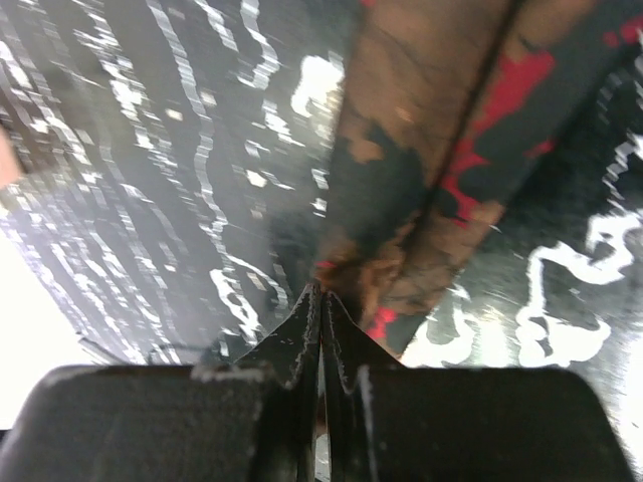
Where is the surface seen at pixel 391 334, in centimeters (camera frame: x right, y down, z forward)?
(2.6, 3.5, 15.3)

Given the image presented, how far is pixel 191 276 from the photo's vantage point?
0.25m

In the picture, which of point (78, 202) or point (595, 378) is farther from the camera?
point (78, 202)

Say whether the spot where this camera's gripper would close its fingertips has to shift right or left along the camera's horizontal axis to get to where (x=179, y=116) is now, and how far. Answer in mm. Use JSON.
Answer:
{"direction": "left", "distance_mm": 62}

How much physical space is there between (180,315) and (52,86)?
0.17m

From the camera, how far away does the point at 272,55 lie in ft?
0.41

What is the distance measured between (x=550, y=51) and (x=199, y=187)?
0.15 m

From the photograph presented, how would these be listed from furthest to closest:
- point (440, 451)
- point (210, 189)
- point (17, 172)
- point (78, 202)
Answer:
point (17, 172), point (78, 202), point (210, 189), point (440, 451)

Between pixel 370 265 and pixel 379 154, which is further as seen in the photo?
pixel 370 265

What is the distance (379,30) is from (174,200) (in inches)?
6.01

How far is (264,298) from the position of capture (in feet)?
0.69

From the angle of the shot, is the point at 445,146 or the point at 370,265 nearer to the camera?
the point at 445,146

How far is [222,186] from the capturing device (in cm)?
17.8

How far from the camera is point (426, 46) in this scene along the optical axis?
9.1cm

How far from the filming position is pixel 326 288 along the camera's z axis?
145 mm

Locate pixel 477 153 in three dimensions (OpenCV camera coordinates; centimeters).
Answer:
(3.8, -2.3, 9.7)

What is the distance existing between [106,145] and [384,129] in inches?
7.24

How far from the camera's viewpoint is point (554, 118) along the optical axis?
0.282 ft

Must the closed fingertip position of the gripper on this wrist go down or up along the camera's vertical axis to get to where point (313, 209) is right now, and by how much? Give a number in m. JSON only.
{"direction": "up", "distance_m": 0.033}

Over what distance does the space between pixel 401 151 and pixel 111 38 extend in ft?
0.47

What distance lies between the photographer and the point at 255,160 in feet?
0.51

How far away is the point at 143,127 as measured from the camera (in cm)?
19.1

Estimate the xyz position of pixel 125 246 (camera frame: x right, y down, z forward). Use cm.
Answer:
(-15.2, 0.1, 29.6)

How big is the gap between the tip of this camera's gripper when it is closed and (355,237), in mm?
30

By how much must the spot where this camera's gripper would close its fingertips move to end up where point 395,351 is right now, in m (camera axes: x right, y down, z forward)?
(0.030, 0.024, 0.012)

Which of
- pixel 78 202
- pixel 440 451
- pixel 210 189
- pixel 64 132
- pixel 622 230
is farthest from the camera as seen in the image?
pixel 78 202

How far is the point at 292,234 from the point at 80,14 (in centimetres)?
13.5
